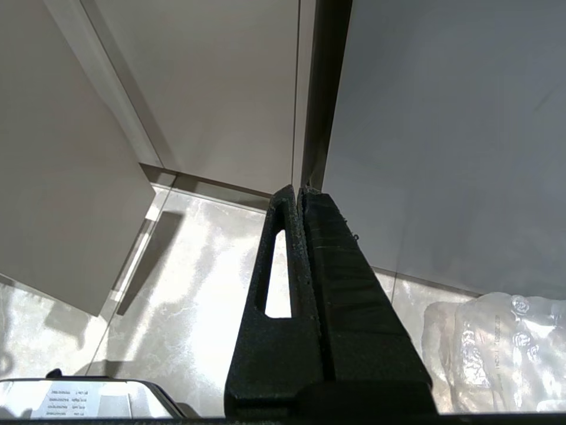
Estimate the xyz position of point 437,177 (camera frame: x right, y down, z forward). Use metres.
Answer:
(0.192, -0.044, 0.484)

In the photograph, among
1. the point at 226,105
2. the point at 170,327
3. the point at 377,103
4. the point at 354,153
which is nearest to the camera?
the point at 377,103

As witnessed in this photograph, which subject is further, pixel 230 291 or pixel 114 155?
pixel 230 291

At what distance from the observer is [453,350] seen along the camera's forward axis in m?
0.724

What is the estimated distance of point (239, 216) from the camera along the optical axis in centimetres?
89.9

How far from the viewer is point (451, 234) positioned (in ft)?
1.939

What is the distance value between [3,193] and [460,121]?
0.538 metres

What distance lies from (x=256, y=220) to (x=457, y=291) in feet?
1.489

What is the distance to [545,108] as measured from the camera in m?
0.353

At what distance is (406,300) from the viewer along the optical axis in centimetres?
82.9

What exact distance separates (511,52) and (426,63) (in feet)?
0.217

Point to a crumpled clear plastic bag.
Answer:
[539,349]

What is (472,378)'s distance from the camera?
2.242 feet

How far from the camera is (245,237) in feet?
2.885

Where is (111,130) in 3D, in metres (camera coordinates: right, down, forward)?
(-0.296, -0.141, 0.642)

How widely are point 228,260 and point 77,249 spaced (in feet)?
1.065

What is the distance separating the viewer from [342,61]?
1.290 feet

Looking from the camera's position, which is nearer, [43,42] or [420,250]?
[43,42]
